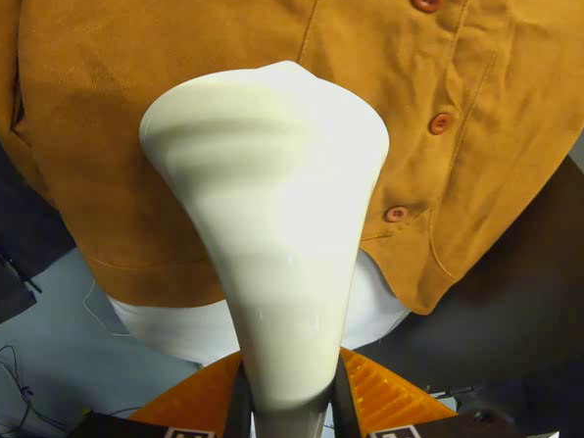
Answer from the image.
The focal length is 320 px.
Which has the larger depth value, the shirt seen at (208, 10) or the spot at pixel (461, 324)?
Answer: The spot at pixel (461, 324)
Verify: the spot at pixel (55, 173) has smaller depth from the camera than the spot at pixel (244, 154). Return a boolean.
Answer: False
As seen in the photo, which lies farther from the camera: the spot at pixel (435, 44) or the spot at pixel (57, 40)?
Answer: The spot at pixel (435, 44)
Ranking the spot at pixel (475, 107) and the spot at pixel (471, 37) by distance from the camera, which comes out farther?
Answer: The spot at pixel (475, 107)
